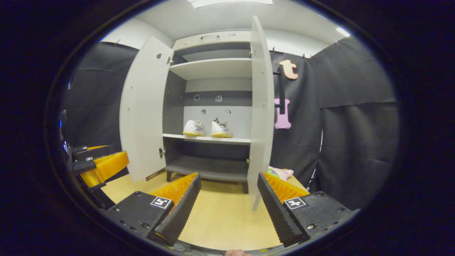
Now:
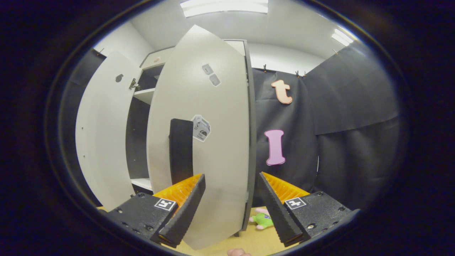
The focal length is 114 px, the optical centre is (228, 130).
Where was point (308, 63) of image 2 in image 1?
[314, 48]
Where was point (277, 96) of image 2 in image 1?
[284, 73]
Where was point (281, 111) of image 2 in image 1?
[288, 84]
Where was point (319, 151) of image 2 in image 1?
[322, 123]
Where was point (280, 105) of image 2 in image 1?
[287, 80]
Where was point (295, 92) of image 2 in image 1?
[301, 70]
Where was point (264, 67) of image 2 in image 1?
[273, 49]
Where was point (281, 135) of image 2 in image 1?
[288, 103]
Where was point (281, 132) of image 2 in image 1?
[288, 101]
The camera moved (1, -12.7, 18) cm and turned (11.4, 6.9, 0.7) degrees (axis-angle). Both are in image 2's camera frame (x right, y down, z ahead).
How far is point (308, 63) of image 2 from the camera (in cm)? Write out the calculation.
Match in image 1: (314, 48)
Lens distortion: too large to triangulate
Estimated depth ≈ 102.1 cm
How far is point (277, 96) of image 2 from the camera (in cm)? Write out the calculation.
Match in image 1: (284, 73)
Lens distortion: too large to triangulate
Estimated depth ≈ 90.5 cm
